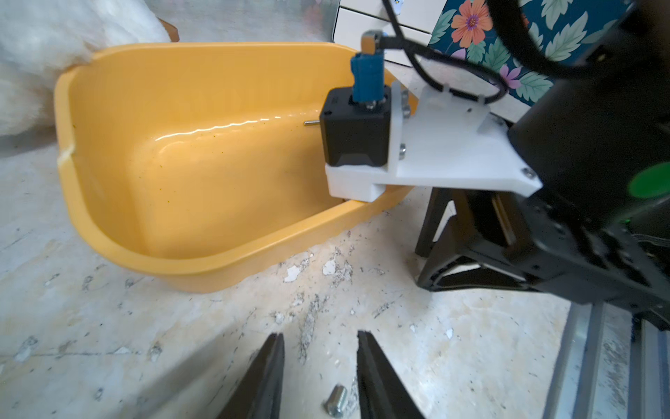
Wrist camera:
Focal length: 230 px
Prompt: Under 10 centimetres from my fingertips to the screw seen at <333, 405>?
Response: yes

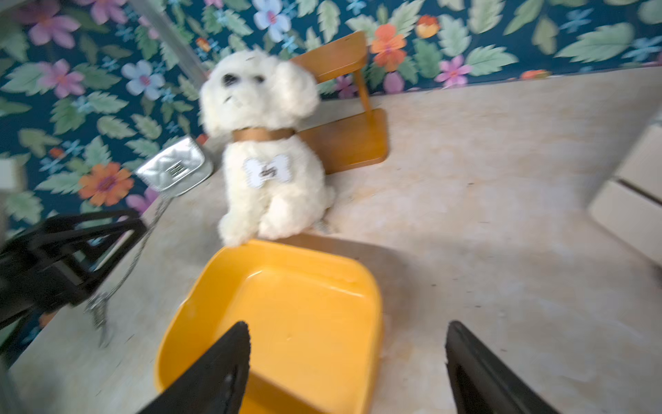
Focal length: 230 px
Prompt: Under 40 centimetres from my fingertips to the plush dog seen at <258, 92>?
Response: yes

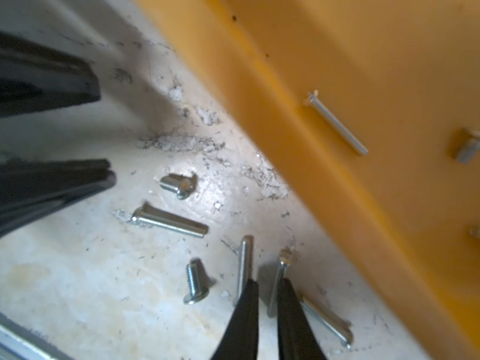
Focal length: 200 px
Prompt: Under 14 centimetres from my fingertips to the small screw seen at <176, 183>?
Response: yes

